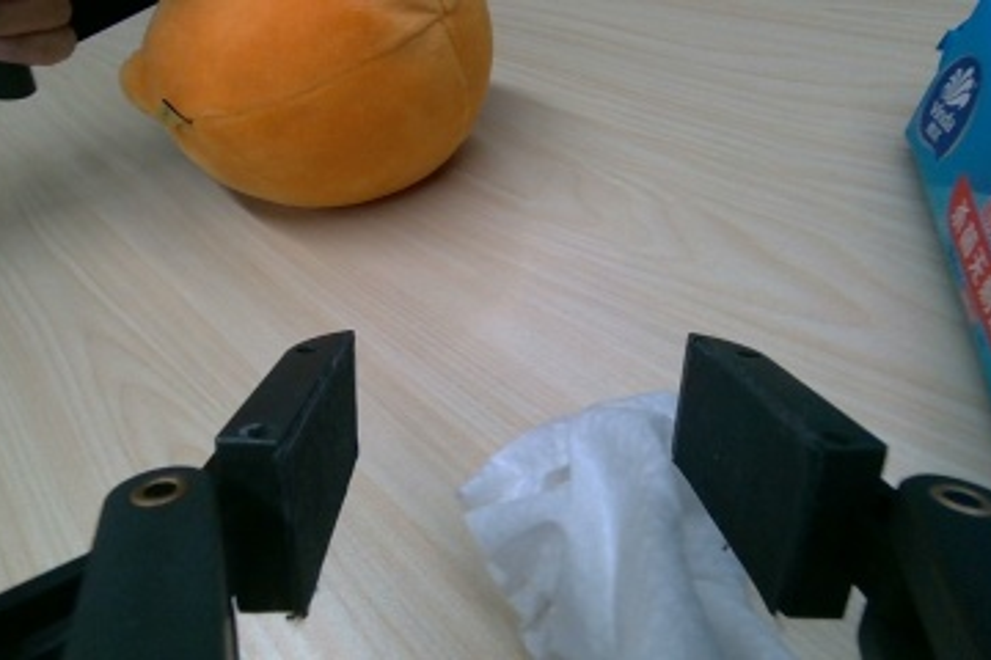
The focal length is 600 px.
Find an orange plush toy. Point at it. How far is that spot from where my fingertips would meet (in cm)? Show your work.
Where the fingertips would meet: pixel (506, 364), depth: about 11.2 cm
Orange plush toy: pixel (315, 94), depth: about 20.5 cm
Ahead = object depth - fingertip depth = 20.5 - 11.2 = 9.3 cm
Right of the fingertips: about -5.8 cm
Down from the fingertips: about -8.7 cm
Total distance = sqrt(ahead^2 + right^2 + down^2) = sqrt(9.3^2 + (-5.8)^2 + (-8.7)^2) = 14.0 cm
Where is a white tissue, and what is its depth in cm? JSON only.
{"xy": [620, 576], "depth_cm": 11.7}
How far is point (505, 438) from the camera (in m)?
0.175
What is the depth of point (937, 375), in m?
0.160
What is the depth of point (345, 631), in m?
0.149
